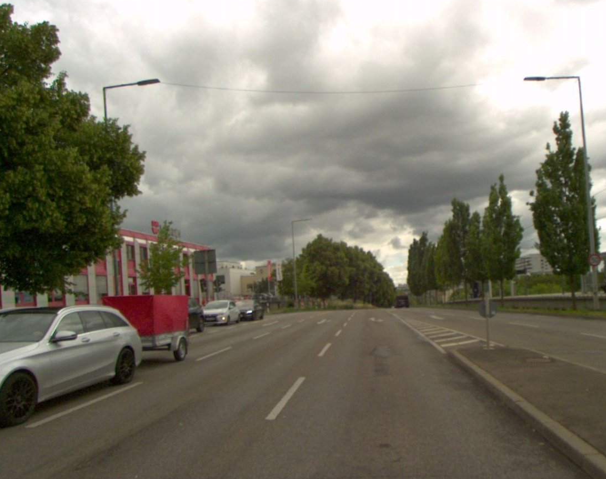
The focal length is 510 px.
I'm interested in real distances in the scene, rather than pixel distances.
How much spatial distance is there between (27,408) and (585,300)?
3577 cm

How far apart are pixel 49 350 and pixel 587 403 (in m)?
7.34

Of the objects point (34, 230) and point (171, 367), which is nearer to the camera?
point (171, 367)

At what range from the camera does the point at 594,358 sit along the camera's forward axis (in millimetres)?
10294

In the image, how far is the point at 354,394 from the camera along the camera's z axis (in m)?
7.79

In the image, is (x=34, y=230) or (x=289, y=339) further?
(x=289, y=339)

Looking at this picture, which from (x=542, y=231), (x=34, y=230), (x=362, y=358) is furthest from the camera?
(x=542, y=231)

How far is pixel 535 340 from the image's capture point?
13.7m

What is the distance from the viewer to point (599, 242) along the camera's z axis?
2432 centimetres

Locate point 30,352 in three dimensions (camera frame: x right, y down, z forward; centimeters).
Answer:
(-371, 160, 746)

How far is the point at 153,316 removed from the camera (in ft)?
37.6

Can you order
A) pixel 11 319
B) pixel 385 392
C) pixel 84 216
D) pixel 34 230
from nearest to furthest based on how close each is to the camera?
1. pixel 385 392
2. pixel 11 319
3. pixel 34 230
4. pixel 84 216

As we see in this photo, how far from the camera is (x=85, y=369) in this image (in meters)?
8.17

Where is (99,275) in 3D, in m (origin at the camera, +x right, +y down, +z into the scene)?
(-15.45, 3.03, 41.66)

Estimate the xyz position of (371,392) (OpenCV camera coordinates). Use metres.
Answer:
(1.16, 2.49, 7.94)

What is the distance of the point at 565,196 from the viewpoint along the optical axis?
969 inches

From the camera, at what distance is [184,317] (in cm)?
1321

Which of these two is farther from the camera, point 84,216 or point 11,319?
point 84,216

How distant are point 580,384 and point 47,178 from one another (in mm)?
15067

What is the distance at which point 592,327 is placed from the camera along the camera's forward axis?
661 inches

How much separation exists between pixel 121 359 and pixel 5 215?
7836mm

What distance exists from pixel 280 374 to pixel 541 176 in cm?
2261

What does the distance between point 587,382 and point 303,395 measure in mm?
4464
